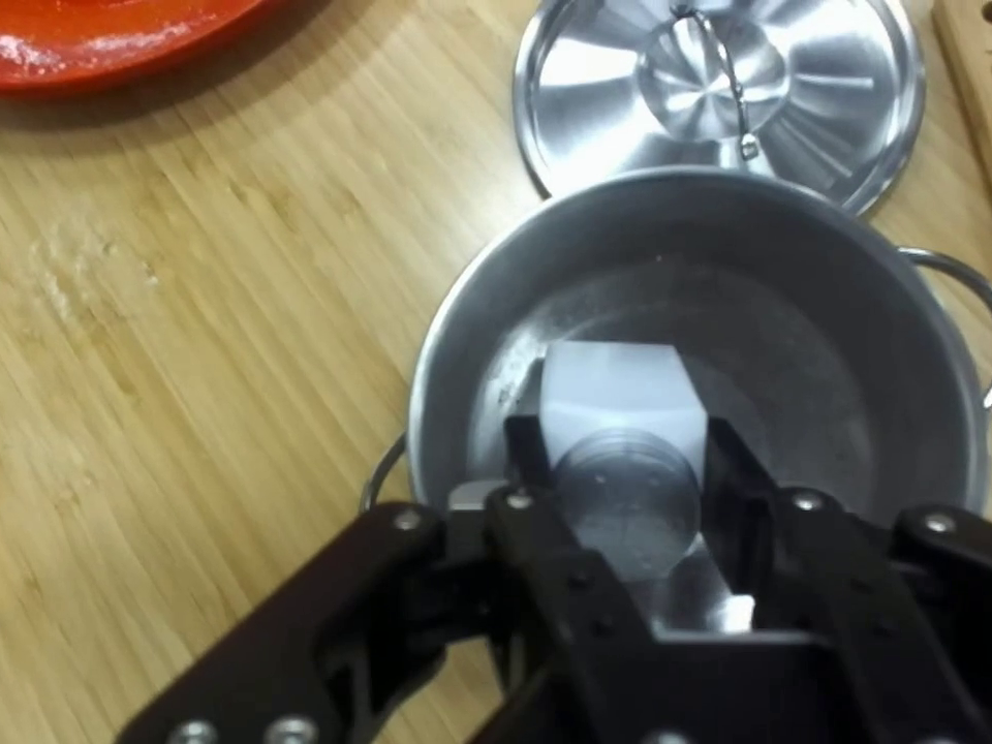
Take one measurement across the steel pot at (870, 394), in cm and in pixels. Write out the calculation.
True size: about 11.5 cm
Edge pixels: (431, 329), (970, 356)
Size in the image = sqrt((970 - 431)^2 + (356 - 329)^2) = 540 px
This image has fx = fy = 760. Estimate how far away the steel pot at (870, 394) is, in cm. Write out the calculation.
Depth = focal length * true size / size in the image = 760 * 11.5 / 540 = 16.2 cm
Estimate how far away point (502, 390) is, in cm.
20.1
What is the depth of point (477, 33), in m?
0.257
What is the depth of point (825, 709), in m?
0.085
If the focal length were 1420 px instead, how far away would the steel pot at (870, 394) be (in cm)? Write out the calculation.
Depth = focal length * true size / size in the image = 1420 * 11.5 / 540 = 30.2 cm
